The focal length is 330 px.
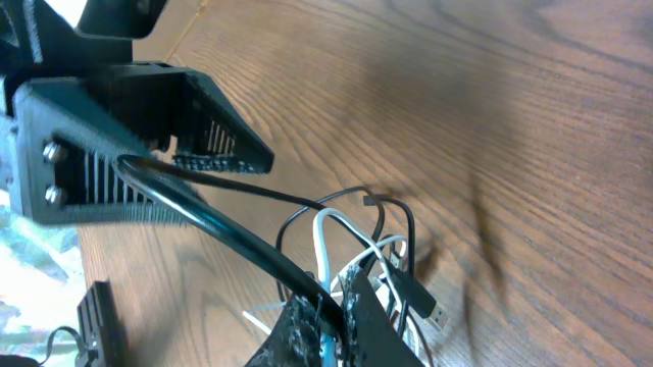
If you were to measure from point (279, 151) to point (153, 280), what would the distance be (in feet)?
0.940

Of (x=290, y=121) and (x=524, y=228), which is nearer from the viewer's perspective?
(x=524, y=228)

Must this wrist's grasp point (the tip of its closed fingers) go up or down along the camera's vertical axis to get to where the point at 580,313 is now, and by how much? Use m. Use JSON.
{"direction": "down", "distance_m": 0.051}

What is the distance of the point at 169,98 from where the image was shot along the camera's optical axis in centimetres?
20.5

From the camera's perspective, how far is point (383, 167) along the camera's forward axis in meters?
0.339

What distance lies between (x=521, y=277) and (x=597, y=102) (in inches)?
5.75

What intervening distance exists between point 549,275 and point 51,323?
4.029 ft

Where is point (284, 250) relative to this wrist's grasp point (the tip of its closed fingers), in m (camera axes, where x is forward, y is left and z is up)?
(0.281, 0.044, -0.043)

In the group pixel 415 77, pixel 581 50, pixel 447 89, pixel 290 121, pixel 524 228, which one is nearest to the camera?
pixel 524 228

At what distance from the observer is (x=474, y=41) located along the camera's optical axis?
1.080ft

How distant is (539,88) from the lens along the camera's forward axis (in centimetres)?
27.8

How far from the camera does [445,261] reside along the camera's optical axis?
0.272 m

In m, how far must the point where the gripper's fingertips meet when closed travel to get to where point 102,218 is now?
0.114

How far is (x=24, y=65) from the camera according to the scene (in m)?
0.145

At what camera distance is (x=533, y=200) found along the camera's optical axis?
25.1 cm

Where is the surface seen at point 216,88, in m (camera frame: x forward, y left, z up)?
(0.219, 0.070, 0.062)

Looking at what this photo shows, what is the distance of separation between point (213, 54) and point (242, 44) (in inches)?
3.50

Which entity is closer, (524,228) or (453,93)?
(524,228)

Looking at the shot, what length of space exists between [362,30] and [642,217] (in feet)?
1.137

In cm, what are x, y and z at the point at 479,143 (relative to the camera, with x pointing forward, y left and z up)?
(29.1, -13.7, 3.4)

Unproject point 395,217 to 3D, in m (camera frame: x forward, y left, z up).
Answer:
(0.312, -0.068, -0.034)

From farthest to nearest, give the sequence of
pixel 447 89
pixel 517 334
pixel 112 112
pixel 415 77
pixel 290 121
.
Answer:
pixel 290 121, pixel 415 77, pixel 447 89, pixel 517 334, pixel 112 112

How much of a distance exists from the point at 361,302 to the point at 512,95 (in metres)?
0.286

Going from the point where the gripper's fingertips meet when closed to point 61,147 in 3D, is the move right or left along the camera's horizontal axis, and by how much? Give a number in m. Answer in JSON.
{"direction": "left", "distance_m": 0.107}

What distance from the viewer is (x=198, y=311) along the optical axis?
16.64 inches

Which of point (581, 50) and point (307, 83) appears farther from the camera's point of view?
point (307, 83)

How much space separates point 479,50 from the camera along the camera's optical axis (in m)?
0.322
